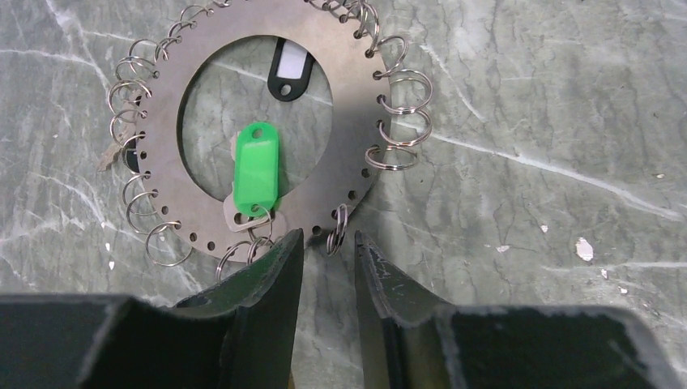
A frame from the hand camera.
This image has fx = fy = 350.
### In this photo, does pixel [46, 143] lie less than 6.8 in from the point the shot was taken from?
nope

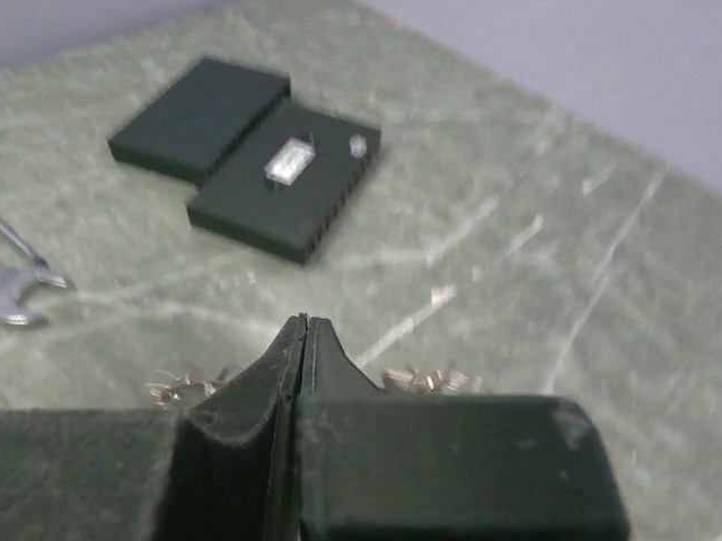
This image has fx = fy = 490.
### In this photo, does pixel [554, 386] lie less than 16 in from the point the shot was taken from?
yep

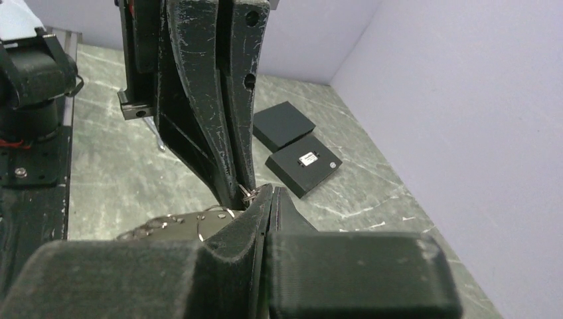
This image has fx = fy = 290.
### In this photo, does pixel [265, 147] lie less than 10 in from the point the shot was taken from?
nope

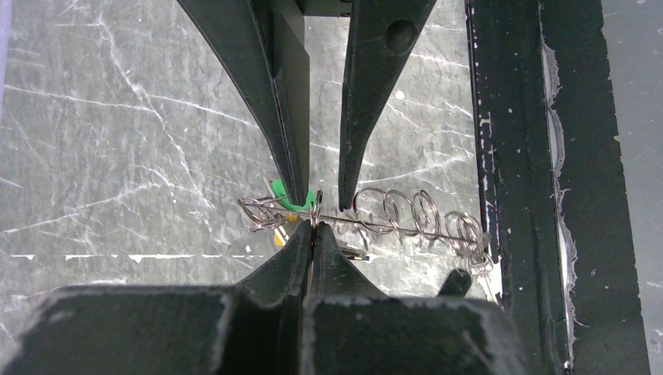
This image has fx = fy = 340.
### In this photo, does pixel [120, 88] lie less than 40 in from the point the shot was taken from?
yep

